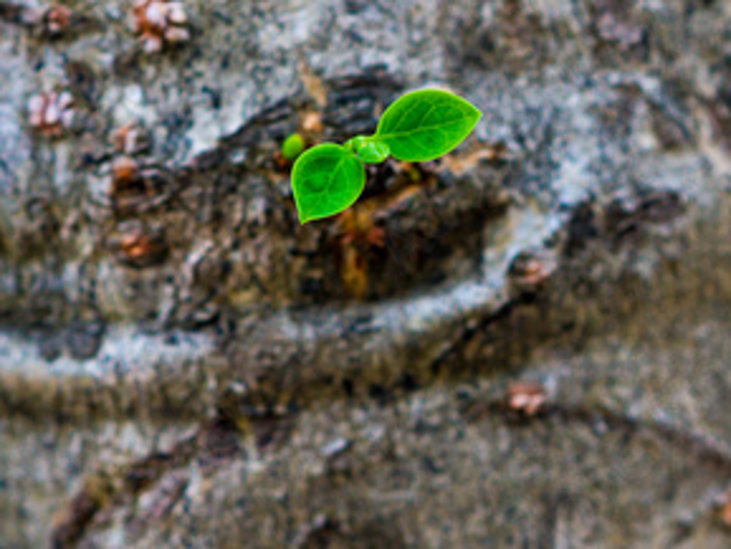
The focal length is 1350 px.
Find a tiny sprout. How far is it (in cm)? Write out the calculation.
Location: (390, 137)
Edges: (294, 198), (466, 102)
Size in the image = sqrt((466 - 294)^2 + (198 - 102)^2) = 197 px
Physical size ≈ 2.5 cm
Depth = focal length * physical size / size in the image = 1350 * 2.5 / 197 = 17.1 cm
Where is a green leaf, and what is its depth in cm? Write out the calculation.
Location: (426, 125)
Edges: (373, 137), (479, 112)
Size in the image = sqrt((479 - 373)^2 + (137 - 112)^2) = 109 px
Physical size ≈ 1.4 cm
Depth = focal length * physical size / size in the image = 1350 * 1.4 / 109 = 17.3 cm
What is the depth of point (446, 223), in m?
0.190
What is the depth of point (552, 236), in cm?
19.2
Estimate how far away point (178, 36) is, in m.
0.184
